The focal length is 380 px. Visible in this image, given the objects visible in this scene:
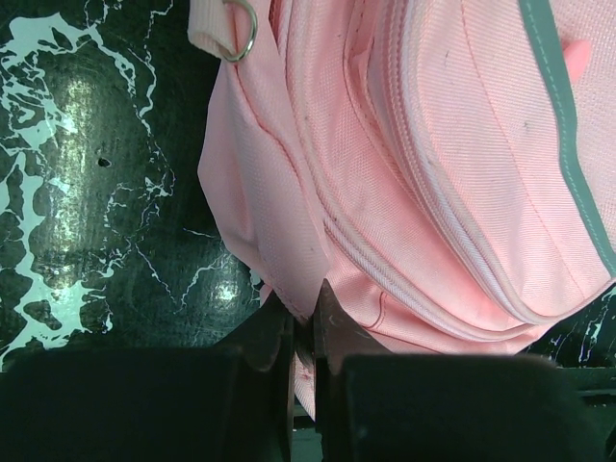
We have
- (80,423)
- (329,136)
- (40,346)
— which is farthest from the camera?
(40,346)

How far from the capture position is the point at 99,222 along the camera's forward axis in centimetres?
16.7

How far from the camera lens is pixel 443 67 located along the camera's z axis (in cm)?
14.2

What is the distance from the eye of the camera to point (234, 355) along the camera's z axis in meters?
0.040

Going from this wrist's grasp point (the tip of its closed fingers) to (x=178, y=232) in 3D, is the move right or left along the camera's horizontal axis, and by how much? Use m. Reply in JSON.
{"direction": "left", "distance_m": 0.061}

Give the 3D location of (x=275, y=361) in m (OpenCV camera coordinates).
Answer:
(-0.007, 0.025, 0.073)

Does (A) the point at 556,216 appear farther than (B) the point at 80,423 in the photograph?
Yes

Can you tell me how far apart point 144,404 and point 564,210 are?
0.204 meters

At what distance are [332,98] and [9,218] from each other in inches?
5.59

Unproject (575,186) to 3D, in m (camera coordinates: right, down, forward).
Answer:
(0.126, -0.023, 0.177)

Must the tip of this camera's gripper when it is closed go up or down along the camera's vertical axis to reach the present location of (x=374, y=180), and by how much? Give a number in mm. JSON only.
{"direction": "up", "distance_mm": 42}

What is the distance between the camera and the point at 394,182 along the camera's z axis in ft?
0.530

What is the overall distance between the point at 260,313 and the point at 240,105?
0.067 m

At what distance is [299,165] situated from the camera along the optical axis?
0.131m

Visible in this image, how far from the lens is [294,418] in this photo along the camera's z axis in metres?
0.240

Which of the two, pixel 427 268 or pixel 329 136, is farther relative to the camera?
pixel 427 268

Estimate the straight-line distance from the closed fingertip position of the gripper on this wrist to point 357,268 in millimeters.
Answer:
29

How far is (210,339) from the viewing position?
0.204 meters

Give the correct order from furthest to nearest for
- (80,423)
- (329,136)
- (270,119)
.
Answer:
1. (329,136)
2. (270,119)
3. (80,423)

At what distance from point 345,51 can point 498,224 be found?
0.333 ft

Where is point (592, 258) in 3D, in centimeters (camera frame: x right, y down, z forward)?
(14.8, 1.3, 19.4)

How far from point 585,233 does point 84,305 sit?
9.80 inches

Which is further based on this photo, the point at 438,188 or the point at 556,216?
the point at 556,216

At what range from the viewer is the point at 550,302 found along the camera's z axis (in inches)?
7.68

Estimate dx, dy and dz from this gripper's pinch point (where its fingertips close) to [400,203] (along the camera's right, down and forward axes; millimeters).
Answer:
(42, -33, 15)

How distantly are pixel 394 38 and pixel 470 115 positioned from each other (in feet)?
0.149

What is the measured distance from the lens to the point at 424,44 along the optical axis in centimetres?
13.6
